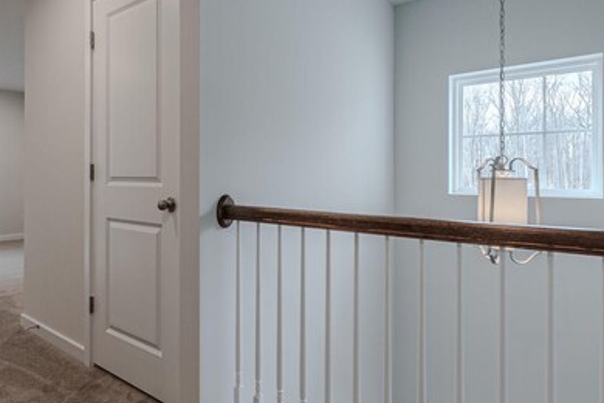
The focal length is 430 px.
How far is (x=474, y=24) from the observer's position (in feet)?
10.7

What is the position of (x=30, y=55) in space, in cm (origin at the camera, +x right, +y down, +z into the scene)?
(-185, -99, 271)

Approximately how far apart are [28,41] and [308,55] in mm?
1948

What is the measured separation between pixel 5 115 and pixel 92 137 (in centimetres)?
535

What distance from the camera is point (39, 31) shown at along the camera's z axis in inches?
104

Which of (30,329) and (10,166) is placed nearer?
(30,329)

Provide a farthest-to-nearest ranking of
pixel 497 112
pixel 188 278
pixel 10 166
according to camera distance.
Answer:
1. pixel 10 166
2. pixel 497 112
3. pixel 188 278

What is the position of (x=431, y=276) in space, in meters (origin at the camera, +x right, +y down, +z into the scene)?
(1.00, 0.58, 3.56)

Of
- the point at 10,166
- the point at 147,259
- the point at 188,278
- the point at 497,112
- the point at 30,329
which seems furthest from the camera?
the point at 10,166

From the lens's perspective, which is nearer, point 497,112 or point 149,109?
point 149,109

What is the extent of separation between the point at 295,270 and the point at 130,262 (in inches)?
33.5

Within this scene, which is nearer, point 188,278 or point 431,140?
point 188,278

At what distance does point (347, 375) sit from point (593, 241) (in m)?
2.16

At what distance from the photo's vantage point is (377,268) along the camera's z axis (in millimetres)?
3413

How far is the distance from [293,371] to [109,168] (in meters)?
1.48

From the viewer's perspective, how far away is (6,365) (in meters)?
2.32

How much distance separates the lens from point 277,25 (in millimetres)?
2113

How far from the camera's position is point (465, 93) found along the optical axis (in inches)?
136

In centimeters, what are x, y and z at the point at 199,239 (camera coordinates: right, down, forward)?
(-41, 15, 168)

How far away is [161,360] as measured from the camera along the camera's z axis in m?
2.03

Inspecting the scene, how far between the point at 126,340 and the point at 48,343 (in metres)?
0.83

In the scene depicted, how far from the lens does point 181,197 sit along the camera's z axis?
1726 mm

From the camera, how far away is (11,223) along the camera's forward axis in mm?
6535
